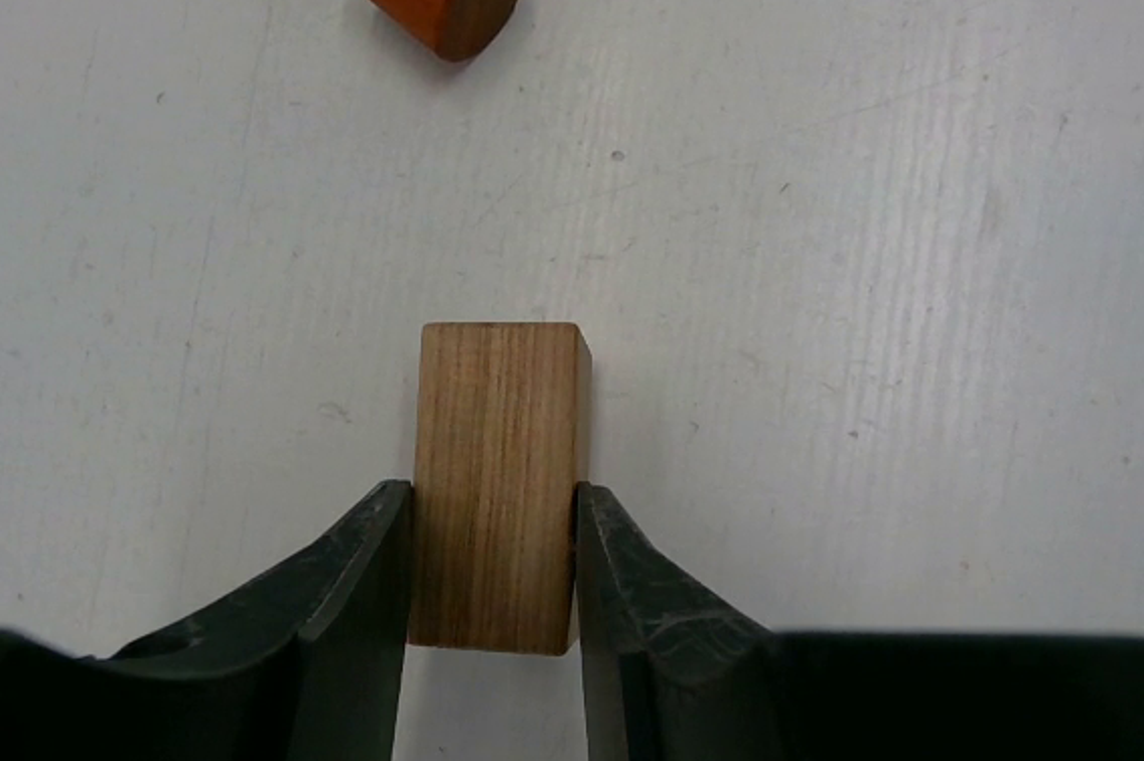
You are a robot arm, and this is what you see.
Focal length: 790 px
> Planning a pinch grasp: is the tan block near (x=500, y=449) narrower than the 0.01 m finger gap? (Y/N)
N
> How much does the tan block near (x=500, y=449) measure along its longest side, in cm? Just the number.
5.9
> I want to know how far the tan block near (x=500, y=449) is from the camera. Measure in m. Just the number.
0.144
